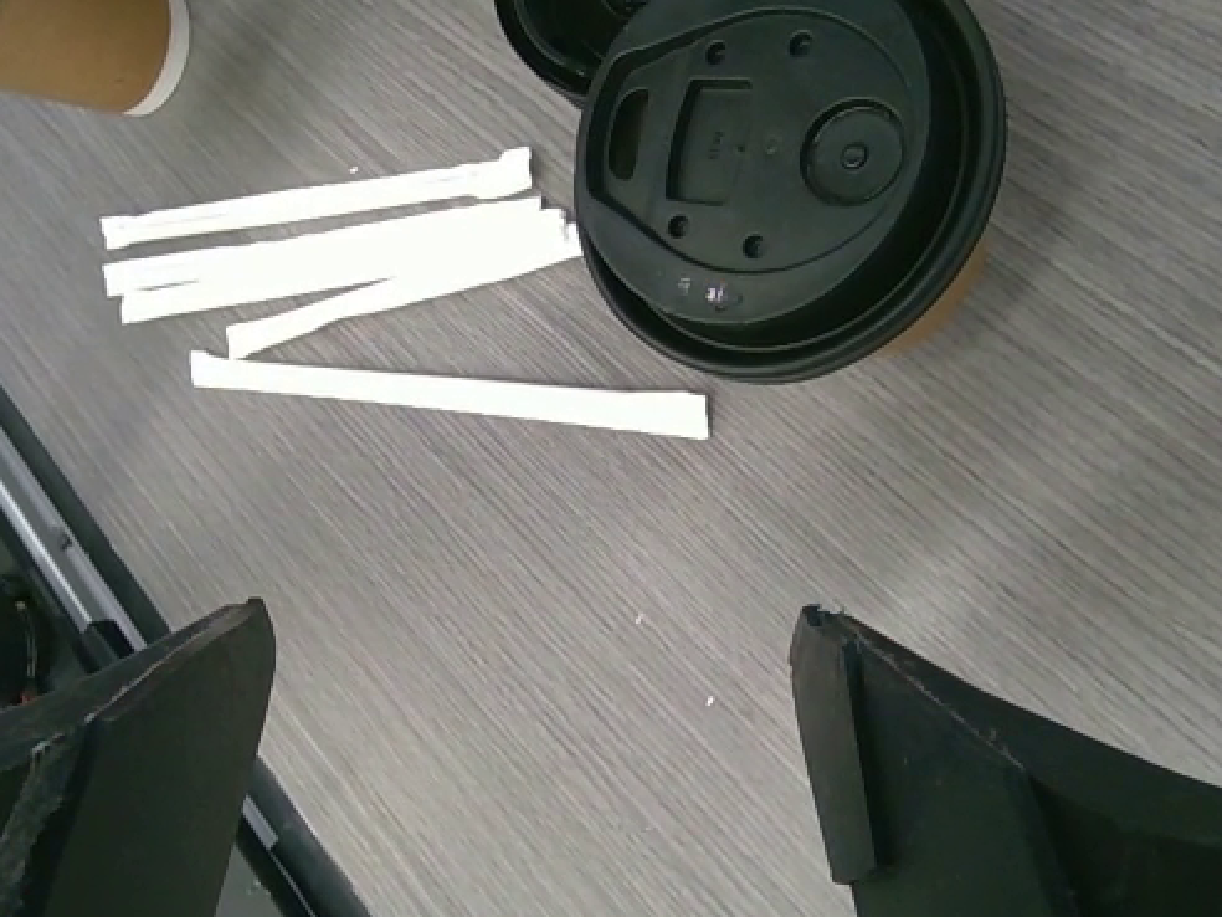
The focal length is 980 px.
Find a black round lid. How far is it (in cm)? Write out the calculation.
Pixel: (786, 175)
Edges: (579, 156), (1002, 156)
Apparent size = 1002 − 579 = 423 px
Real size ≈ 8.2 cm
Depth = focal length × real size / apparent size = 980 × 8.2 / 423 = 19.0 cm
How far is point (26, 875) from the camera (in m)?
0.082
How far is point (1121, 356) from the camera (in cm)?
24.4
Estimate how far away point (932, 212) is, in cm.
17.9
